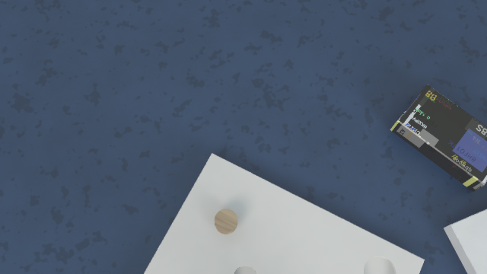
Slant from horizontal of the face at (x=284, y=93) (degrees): 0
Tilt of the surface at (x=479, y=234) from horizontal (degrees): 0
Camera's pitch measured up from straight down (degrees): 21
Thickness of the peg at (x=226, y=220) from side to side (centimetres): 1.6
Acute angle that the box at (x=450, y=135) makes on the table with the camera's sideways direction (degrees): 40
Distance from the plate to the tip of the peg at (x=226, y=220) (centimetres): 0.8
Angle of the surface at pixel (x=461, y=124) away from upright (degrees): 90
